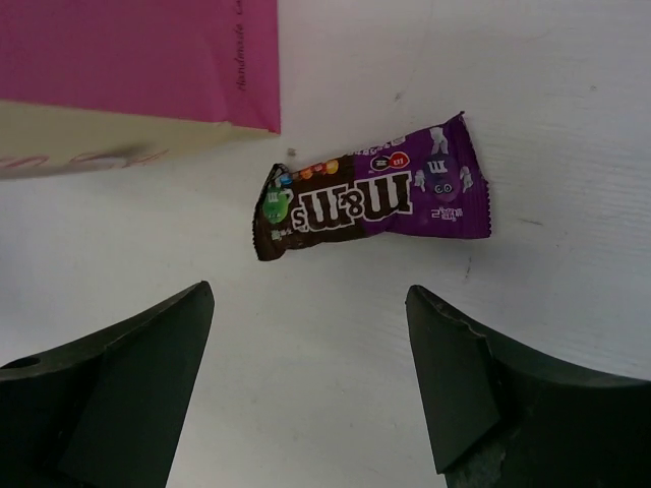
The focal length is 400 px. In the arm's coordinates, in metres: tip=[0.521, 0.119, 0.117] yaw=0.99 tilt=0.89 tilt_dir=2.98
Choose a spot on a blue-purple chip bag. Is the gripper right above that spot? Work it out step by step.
Blue-purple chip bag: at (419, 183)
Going straight down, the gripper lands at: (388, 264)
Offset right in the picture ≈ 0.023 m
Offset up in the picture ≈ 0.046 m
Picture right, in the arm's axes = (cos(yaw), sin(yaw)) = (cos(0.99), sin(0.99)) = (0.549, 0.836)
Picture up, in the arm's axes = (-sin(yaw), cos(yaw)) = (-0.836, 0.549)
Move = offset right * picture right + offset up * picture up = 0.023 * (0.549, 0.836) + 0.046 * (-0.836, 0.549) = (-0.026, 0.044) m
Goal = tip + move = (0.521, 0.119) + (-0.026, 0.044) = (0.495, 0.163) m
Length of the move = sqrt((-0.026)^2 + 0.044^2) = 0.051 m
Lined up (within 0.02 m)? 0.051 >= 0.02, so no
